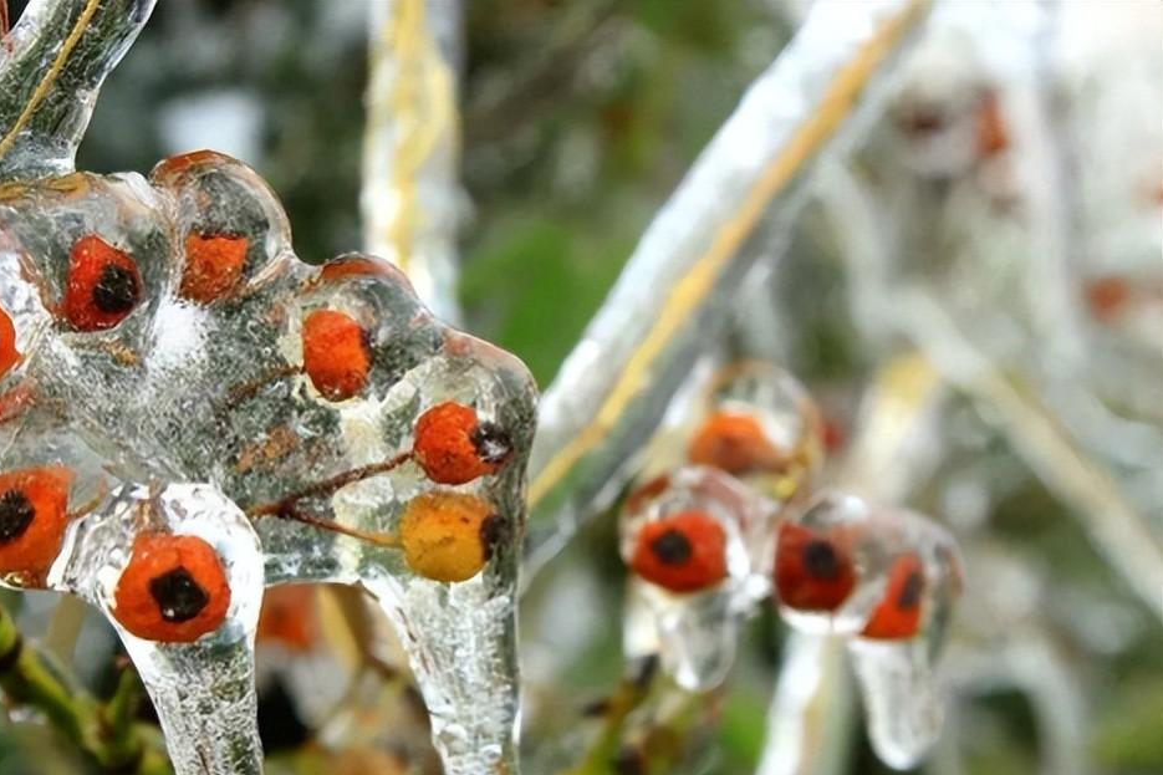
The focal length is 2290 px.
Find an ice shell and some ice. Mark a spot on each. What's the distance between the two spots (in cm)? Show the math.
Ice shell: pixel (702, 610), depth ≈ 16.5 cm
Ice: pixel (877, 607), depth ≈ 16.3 cm
Offset across the image ≈ 1.2 cm
Depth offset = 16.5 - 16.3 = 0.2 cm
Straight-line distance = sqrt(offset across the image^2 + depth offset^2) = sqrt(1.2^2 + 0.2^2) = 1.2 cm
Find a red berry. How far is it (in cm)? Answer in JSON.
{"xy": [172, 589], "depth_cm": 11.7}
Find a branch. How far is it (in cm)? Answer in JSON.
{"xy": [34, 662], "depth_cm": 14.7}
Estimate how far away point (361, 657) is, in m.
0.17
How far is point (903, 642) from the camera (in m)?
0.17
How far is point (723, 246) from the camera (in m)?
0.18
